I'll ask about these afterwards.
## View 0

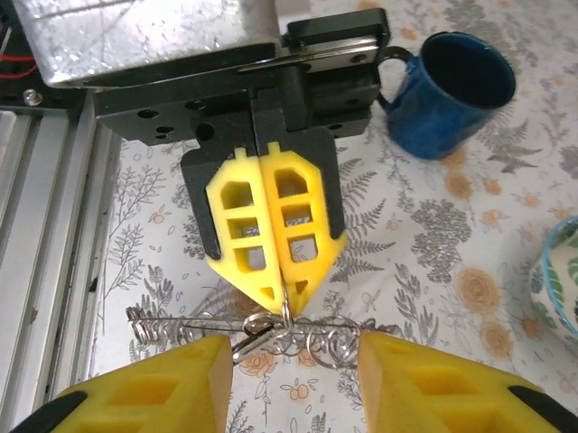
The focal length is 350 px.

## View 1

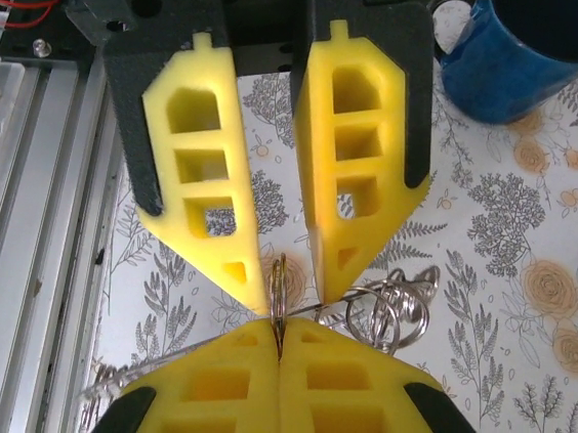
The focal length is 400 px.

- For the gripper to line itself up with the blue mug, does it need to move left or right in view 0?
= right
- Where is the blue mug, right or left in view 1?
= right
